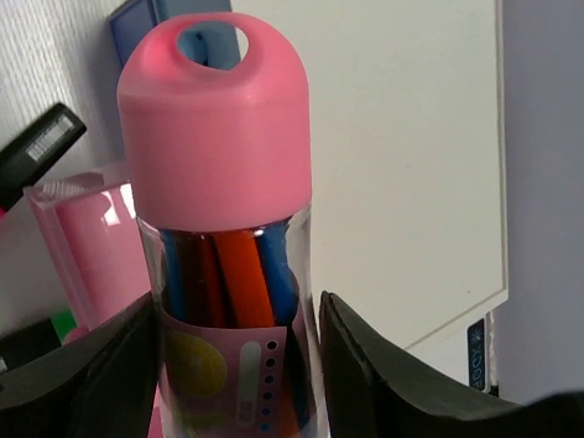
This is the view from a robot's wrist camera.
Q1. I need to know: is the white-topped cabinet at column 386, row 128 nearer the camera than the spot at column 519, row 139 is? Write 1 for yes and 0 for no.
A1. 1

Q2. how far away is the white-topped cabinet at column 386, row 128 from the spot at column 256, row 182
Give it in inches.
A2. Estimated: 6.1 in.

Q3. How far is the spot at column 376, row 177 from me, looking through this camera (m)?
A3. Roughly 0.246 m from the viewpoint.

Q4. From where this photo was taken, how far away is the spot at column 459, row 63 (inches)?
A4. Maybe 10.5 in.

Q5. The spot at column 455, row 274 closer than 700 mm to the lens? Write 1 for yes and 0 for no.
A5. 1

